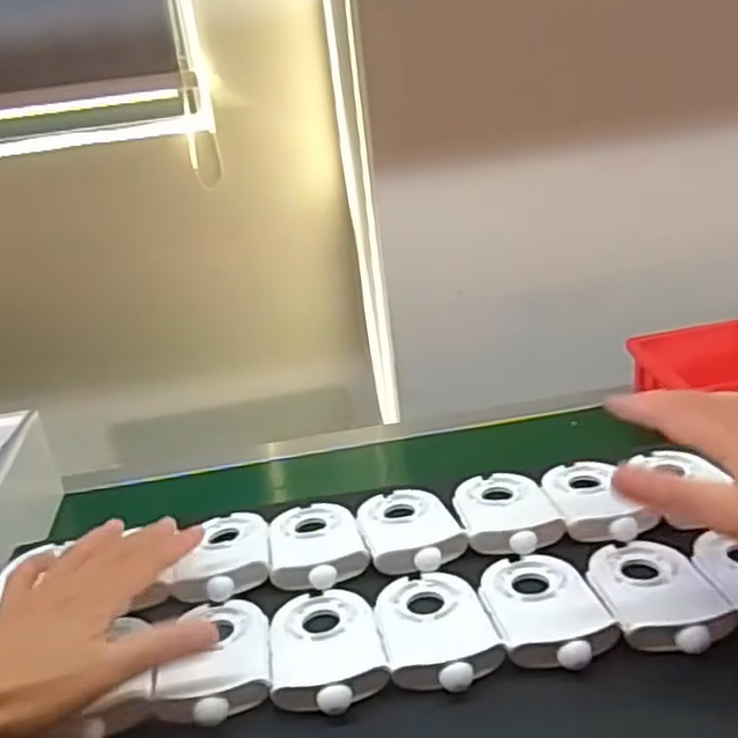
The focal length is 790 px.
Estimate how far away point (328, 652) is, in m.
0.410
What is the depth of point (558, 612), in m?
0.418
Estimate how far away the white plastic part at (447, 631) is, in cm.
42.2
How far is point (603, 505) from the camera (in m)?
0.504
